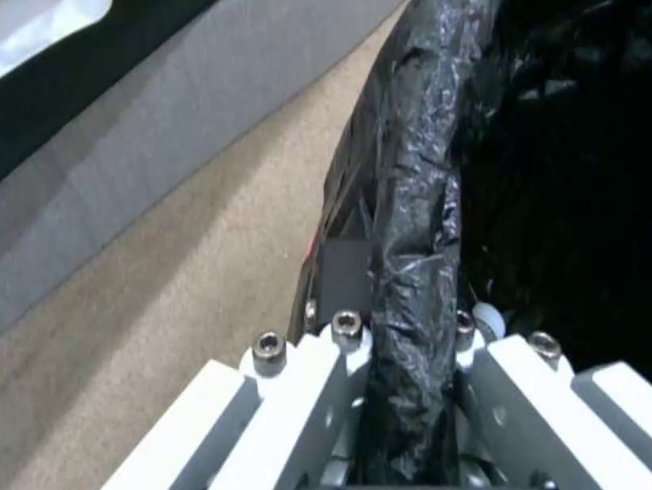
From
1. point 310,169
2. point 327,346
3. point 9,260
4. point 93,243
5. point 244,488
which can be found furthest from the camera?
point 310,169

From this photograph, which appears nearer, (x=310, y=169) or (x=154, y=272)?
(x=154, y=272)

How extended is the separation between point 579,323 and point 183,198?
0.51 m

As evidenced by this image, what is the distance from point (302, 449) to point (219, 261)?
0.48m

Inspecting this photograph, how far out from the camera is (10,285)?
0.46m

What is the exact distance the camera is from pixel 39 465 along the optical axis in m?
0.42

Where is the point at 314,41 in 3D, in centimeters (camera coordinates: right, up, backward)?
(-2.0, 25.9, -65.2)

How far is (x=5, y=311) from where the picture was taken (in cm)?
46.6

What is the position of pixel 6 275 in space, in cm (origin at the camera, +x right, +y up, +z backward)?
(-35.7, -2.5, -44.5)

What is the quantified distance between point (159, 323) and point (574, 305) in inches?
17.55

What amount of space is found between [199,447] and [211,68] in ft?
1.70

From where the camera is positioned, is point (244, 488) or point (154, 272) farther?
point (154, 272)

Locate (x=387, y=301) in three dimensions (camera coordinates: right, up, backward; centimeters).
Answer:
(1.4, -1.0, -9.0)

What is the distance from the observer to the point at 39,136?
34.7 cm

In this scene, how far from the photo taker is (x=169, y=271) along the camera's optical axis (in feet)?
1.72

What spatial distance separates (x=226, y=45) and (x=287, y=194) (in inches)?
6.96

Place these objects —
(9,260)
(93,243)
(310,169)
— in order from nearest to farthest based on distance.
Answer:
(9,260) → (93,243) → (310,169)

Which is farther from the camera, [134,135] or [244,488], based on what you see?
[134,135]

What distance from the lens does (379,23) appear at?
0.78 metres

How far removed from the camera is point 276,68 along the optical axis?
0.62 meters

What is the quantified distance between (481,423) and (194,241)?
20.00 inches

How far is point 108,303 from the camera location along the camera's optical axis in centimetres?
50.2

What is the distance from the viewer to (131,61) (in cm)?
40.3
